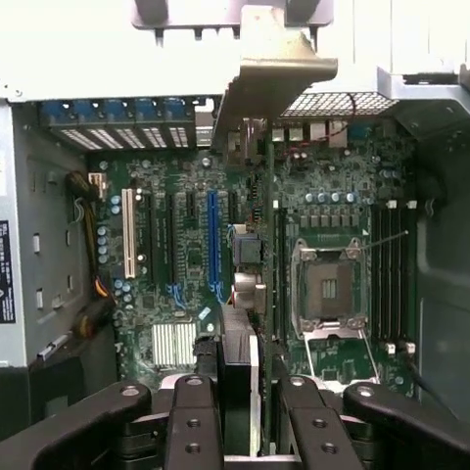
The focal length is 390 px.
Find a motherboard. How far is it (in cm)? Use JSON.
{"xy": [187, 227], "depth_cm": 38.4}
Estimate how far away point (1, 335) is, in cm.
23.9
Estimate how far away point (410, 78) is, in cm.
25.2
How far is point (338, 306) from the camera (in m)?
0.39
